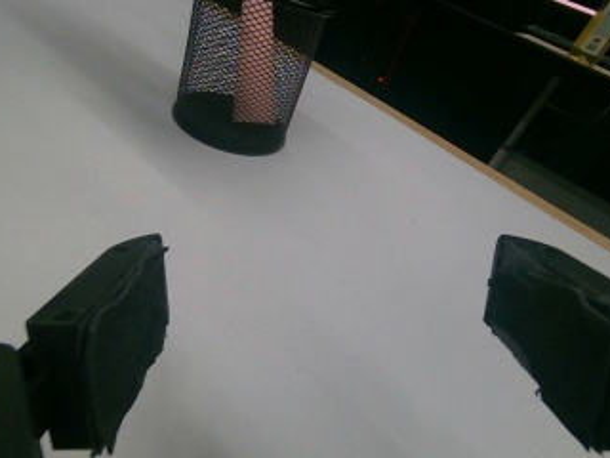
In this photo, of the cup at pixel (244, 77) and the spot at (77, 216), the one closer to the camera is the spot at (77, 216).
Between the spot at (311, 363) and the spot at (103, 415), the one that comes first in depth is the spot at (103, 415).
The camera is separated from the spot at (304, 416) by 14.7 cm.
The actual distance between the cup at pixel (244, 77) and the spot at (284, 77) is close to 2.6 cm.
